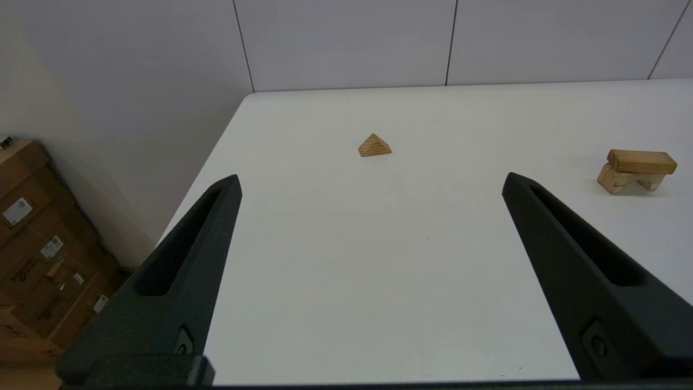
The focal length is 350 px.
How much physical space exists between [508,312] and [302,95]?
1.832 ft

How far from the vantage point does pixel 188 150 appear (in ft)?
2.763

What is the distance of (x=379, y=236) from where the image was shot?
400 mm

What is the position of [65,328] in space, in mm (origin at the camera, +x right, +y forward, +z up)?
(-829, 1002, -373)

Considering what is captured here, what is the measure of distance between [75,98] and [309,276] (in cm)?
75.4

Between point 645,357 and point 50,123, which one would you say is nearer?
point 645,357

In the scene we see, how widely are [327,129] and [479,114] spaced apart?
0.270 meters

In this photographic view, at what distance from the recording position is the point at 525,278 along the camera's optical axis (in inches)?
13.64

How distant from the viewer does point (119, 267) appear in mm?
1228

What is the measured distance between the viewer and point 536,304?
1.062 feet

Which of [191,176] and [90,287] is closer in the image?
[191,176]

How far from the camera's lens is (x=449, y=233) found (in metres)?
0.398

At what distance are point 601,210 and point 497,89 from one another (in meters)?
0.363

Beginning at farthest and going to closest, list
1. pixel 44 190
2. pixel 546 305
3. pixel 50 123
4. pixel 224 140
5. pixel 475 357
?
pixel 44 190
pixel 50 123
pixel 224 140
pixel 546 305
pixel 475 357

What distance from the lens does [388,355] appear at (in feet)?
0.961

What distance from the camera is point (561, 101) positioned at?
2.112ft

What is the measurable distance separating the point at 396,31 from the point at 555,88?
1.107 ft

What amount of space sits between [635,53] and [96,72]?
1.086 meters

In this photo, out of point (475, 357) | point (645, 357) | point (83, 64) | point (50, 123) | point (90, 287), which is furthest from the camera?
point (90, 287)

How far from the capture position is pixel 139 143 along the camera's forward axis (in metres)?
0.832

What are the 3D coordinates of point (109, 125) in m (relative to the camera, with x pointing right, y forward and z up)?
(-0.561, 0.802, 0.172)

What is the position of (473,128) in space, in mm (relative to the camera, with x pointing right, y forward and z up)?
(202, 579, 119)

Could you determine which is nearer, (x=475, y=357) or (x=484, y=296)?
(x=475, y=357)
